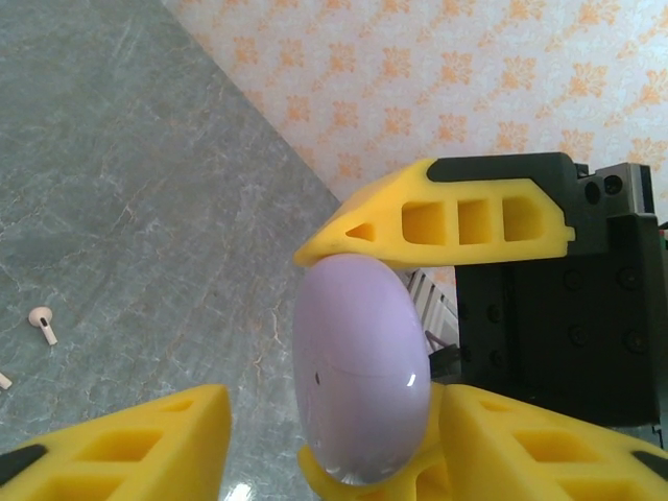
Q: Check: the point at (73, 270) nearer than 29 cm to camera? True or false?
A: false
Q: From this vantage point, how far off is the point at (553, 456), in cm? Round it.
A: It's about 7 cm away.
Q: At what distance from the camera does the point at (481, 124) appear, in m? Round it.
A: Estimated at 0.66 m.
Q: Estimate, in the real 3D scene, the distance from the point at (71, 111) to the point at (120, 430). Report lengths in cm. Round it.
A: I'd say 51 cm.
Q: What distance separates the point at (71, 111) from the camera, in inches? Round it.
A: Roughly 18 in.
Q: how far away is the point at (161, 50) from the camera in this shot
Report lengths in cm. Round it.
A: Depth: 63 cm.
